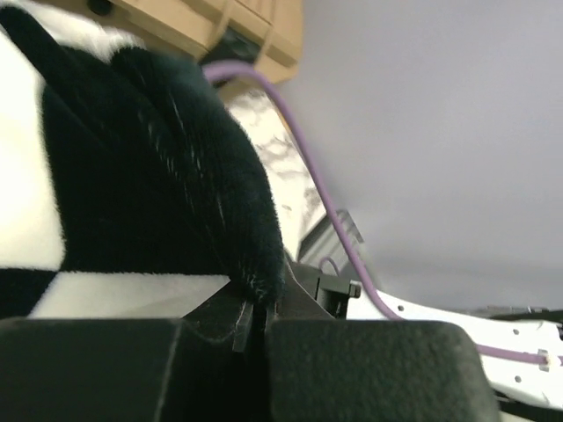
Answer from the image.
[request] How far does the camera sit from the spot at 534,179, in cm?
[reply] 51.4
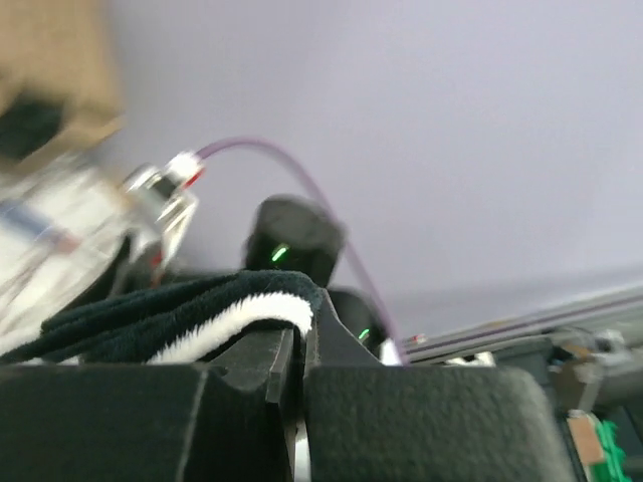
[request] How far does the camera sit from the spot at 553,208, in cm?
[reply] 56.5
